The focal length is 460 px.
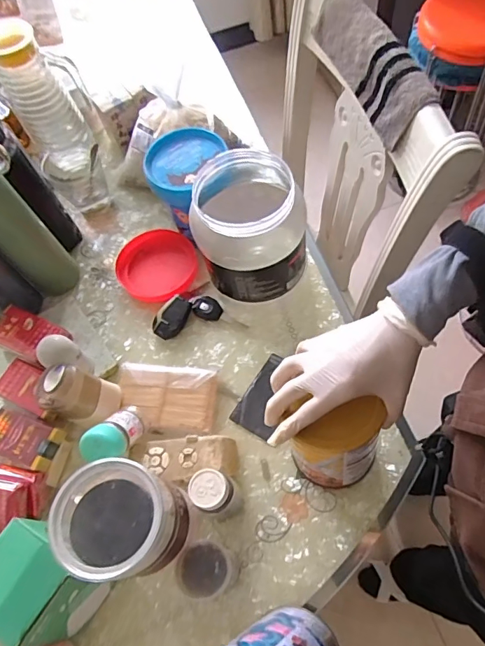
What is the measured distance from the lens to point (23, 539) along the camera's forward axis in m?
0.429

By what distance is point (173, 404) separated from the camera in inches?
23.14

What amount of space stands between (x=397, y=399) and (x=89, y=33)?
103.7cm

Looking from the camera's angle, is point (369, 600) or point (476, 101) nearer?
point (369, 600)

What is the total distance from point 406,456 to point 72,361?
0.427m

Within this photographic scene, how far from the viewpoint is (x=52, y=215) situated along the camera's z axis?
685mm

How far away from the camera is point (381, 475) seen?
52.6 cm

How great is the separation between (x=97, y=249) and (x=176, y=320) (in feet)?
0.655

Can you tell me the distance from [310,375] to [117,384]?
0.312 metres

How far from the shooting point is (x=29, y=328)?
24.31 inches

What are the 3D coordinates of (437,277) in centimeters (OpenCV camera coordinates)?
(15.7, -3.5, 35.8)

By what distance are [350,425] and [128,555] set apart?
0.219m

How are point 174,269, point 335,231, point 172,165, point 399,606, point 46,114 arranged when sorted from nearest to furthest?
1. point 172,165
2. point 174,269
3. point 46,114
4. point 335,231
5. point 399,606

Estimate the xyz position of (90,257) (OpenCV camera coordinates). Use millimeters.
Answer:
(-231, -97, 745)

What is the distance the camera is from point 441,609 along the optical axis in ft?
3.052

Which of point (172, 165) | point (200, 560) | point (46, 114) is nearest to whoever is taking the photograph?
point (200, 560)

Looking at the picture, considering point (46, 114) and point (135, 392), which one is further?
point (46, 114)

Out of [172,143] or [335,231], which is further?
[335,231]

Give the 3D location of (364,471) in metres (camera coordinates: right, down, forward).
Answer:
(0.147, 0.179, 0.525)

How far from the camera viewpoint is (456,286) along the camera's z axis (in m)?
0.355

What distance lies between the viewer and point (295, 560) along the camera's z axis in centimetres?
50.0

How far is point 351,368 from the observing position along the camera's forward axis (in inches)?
14.84

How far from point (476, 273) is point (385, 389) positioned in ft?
0.396
